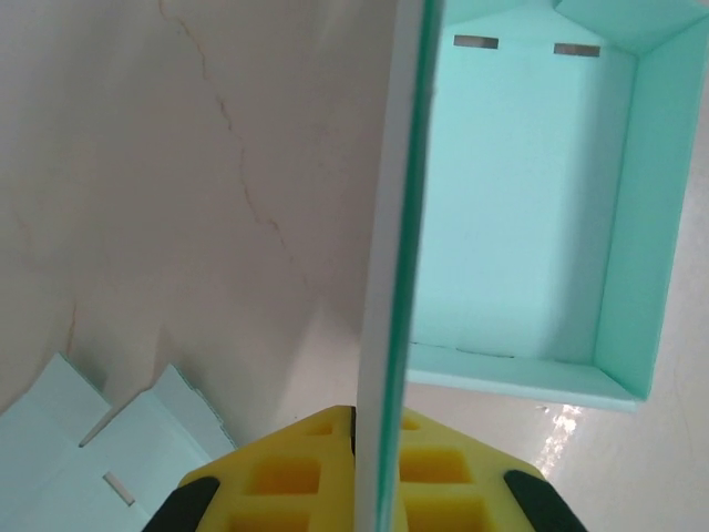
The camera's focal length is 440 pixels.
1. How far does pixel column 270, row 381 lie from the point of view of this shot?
8.4 in
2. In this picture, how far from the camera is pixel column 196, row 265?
8.4 in
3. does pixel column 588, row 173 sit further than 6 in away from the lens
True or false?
true
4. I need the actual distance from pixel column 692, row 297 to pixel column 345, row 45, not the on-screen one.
8.1 in
